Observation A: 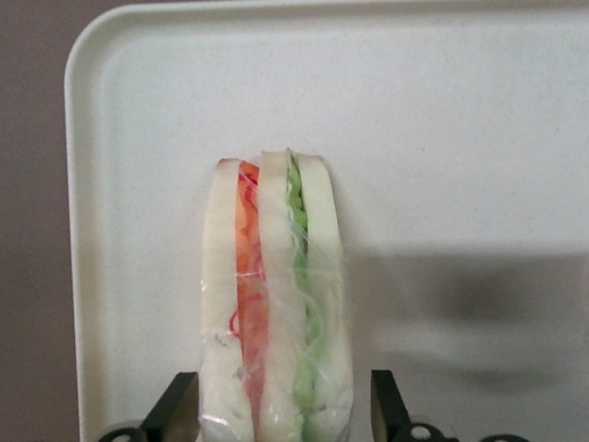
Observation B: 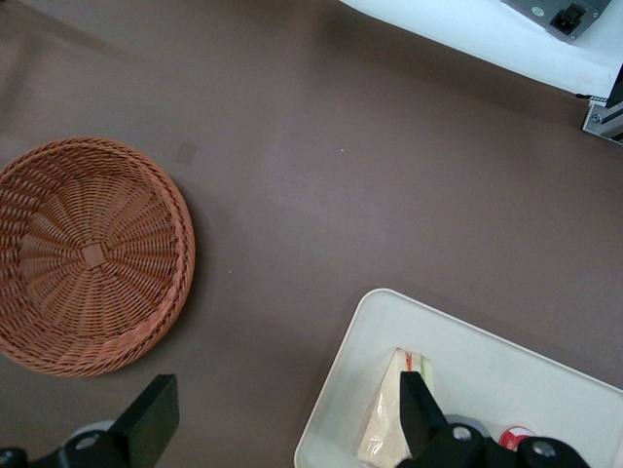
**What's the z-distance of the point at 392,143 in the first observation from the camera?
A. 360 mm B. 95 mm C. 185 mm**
C

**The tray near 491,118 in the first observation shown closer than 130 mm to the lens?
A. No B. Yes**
A

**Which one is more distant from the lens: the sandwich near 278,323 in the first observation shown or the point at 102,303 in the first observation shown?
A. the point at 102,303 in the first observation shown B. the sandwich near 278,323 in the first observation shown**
A

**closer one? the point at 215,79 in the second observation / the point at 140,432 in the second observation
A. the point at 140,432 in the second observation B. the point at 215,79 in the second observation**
A

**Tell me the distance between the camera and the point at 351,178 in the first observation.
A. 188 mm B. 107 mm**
A

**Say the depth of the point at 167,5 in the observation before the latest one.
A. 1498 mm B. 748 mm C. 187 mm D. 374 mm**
C

